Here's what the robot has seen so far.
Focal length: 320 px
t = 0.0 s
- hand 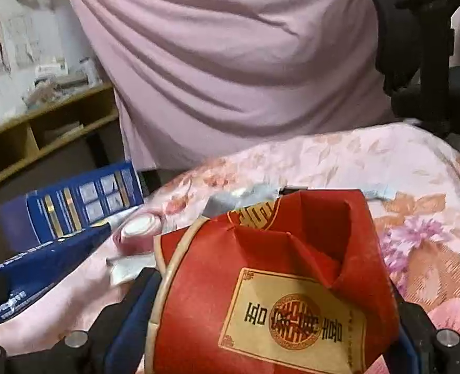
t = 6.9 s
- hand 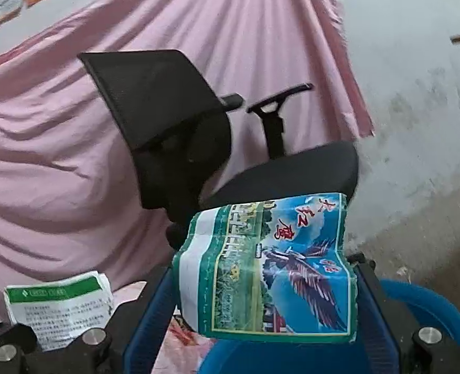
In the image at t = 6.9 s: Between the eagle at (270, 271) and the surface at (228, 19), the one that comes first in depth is the eagle at (270, 271).
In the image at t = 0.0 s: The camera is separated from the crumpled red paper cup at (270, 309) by 8.7cm.
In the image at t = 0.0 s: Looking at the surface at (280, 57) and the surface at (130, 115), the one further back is the surface at (130, 115).
